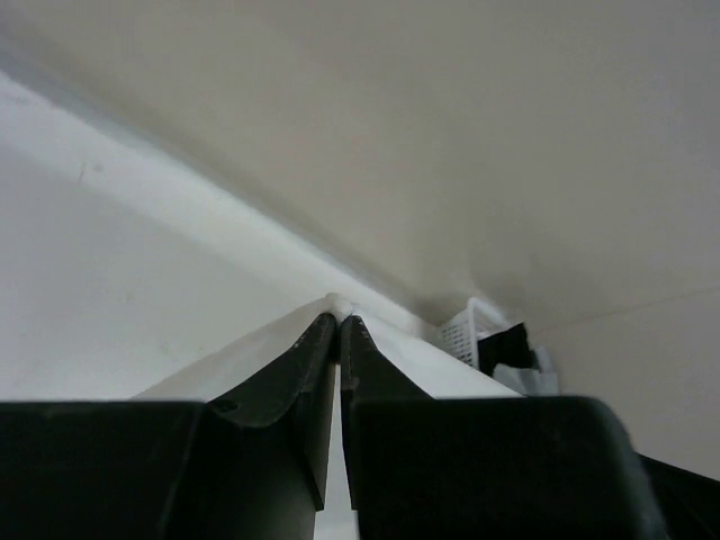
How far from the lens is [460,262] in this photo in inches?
28.17

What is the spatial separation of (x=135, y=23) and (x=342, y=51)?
0.626ft

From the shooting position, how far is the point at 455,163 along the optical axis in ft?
1.722

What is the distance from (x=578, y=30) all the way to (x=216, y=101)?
35.5cm

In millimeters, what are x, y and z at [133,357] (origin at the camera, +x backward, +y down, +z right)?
(-424, 79, -212)

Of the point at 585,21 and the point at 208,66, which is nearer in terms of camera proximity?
the point at 585,21

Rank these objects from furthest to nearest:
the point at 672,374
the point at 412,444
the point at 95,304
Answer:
the point at 672,374 → the point at 95,304 → the point at 412,444

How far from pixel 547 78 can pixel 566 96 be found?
1.29 inches

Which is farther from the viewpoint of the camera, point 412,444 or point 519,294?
point 519,294

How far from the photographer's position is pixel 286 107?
46.8 cm

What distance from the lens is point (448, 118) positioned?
0.467 m

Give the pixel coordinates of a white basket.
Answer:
(473, 332)

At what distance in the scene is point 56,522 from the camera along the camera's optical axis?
0.029m

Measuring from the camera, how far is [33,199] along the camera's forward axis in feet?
1.313

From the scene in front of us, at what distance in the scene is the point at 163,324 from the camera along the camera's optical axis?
45.7 cm

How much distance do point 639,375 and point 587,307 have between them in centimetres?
14.4

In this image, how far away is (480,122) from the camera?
18.45 inches

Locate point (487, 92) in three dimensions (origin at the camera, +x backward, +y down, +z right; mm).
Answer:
(-437, -184, 136)
